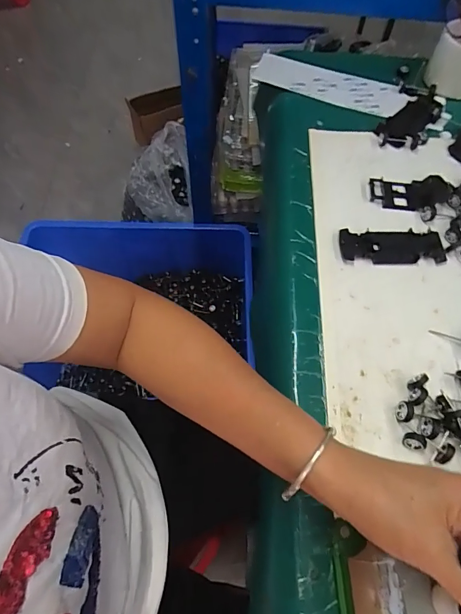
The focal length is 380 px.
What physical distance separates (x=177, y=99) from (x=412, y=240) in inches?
44.80

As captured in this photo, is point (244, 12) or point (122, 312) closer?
point (122, 312)

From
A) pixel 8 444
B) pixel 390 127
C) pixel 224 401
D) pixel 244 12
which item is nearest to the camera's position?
pixel 8 444

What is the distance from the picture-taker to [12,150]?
1.688m

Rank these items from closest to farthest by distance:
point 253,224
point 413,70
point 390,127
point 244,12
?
1. point 390,127
2. point 413,70
3. point 253,224
4. point 244,12

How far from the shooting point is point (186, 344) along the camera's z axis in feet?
1.021

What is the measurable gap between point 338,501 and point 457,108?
0.632 meters

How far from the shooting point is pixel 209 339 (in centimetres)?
31.3

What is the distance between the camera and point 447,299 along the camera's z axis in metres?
0.425

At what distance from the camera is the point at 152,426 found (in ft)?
1.804

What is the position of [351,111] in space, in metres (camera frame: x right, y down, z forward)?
(0.182, -0.293, 0.572)

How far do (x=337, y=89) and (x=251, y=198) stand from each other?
0.384m

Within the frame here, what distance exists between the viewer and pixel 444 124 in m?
0.565

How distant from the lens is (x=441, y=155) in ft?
1.758

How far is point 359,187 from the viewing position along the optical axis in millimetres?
489

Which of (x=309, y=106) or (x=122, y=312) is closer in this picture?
(x=122, y=312)

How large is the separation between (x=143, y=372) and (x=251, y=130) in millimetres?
672

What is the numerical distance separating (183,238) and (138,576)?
0.816 m

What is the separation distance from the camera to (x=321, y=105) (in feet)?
1.888

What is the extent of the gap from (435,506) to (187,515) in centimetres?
40.6

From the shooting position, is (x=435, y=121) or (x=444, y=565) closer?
(x=444, y=565)

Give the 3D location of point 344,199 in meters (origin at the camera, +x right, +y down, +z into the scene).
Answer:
(0.144, -0.136, 0.479)

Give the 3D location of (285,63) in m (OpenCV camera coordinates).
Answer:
(0.091, -0.400, 0.632)
